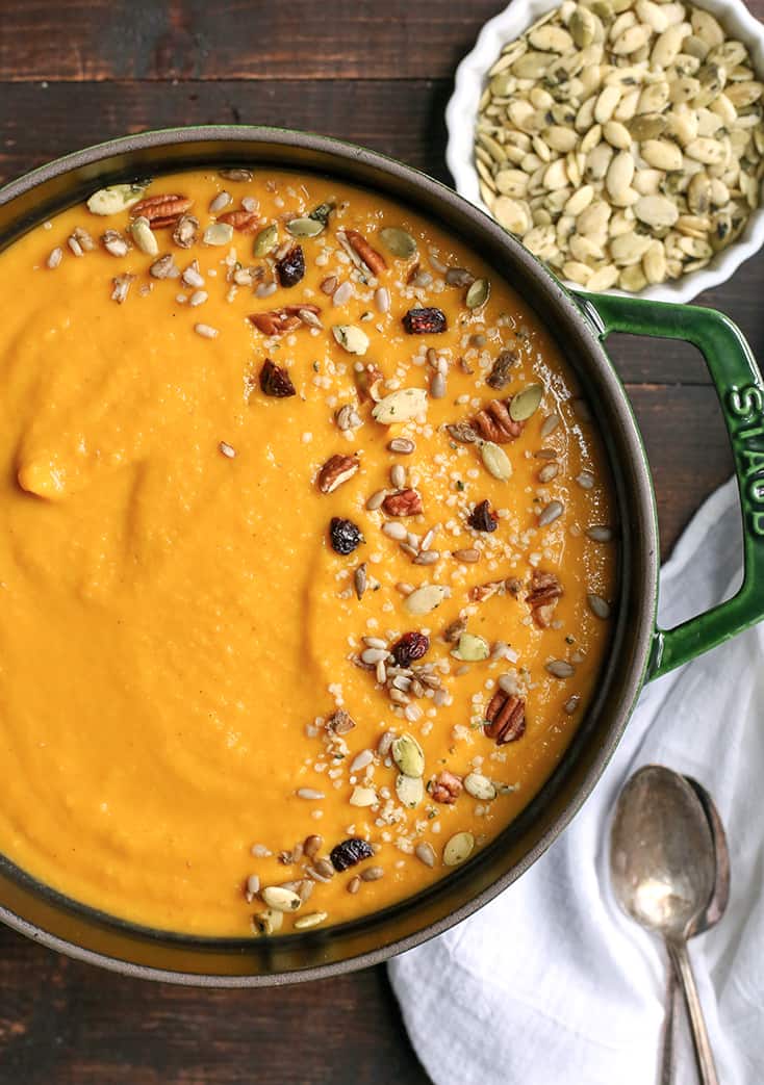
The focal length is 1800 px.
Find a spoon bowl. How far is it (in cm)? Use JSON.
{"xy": [662, 852], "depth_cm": 67.6}
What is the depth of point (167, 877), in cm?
60.5
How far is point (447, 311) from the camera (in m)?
0.590
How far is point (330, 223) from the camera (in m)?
0.591
